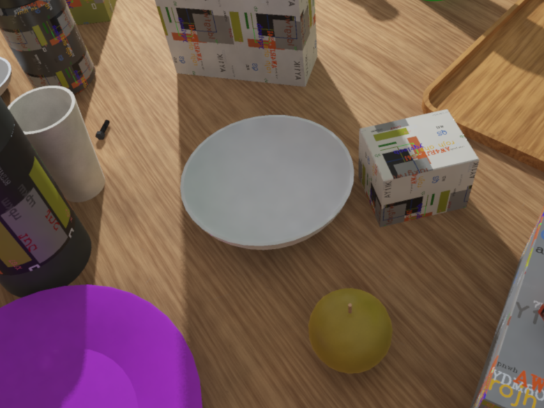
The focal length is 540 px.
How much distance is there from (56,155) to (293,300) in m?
0.252

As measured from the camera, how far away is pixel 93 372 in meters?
0.430

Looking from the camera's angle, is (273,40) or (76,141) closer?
(76,141)

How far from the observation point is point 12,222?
0.413 meters

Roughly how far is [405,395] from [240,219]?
0.702ft

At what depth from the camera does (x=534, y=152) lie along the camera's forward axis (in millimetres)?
512

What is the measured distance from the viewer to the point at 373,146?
1.533 feet

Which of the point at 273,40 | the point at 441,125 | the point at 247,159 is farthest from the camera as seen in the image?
the point at 273,40

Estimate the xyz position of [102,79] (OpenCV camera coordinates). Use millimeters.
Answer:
(-215, -158, 683)

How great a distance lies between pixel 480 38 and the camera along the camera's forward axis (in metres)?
0.631

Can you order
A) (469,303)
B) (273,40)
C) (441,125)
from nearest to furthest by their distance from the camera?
(469,303), (441,125), (273,40)

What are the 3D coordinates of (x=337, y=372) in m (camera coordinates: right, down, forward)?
(0.050, 0.129, 0.412)

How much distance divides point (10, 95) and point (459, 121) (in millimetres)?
541

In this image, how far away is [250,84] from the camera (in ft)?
2.110

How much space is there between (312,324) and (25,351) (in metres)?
0.241

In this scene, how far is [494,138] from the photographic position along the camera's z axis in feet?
1.735

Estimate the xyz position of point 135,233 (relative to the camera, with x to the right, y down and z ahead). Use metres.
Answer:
(-0.132, 0.029, 0.519)

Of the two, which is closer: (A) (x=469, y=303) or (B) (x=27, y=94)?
(A) (x=469, y=303)

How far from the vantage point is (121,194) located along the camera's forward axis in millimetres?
554

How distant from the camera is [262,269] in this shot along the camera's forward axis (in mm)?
478

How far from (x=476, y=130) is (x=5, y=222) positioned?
0.436 metres

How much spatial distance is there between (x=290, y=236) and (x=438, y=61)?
30.6 centimetres
